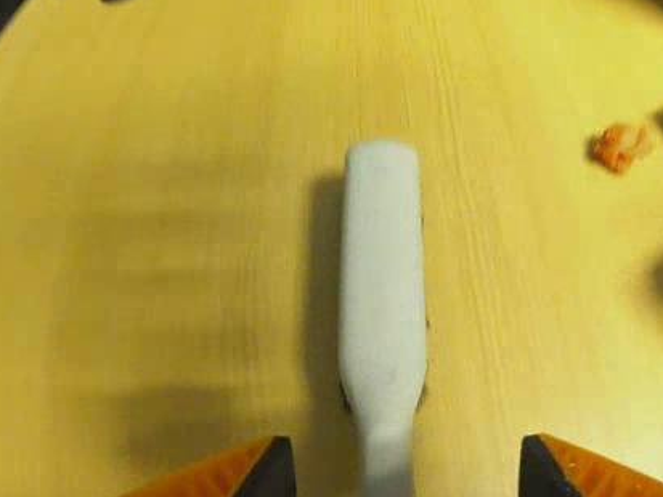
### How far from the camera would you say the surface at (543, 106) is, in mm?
282 millimetres

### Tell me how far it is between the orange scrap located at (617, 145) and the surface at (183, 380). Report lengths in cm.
27.3 centimetres

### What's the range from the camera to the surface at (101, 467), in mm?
220 millimetres

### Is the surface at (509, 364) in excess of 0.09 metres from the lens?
Yes

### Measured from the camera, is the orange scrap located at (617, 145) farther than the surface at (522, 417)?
Yes

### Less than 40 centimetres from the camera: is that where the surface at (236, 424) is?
Yes

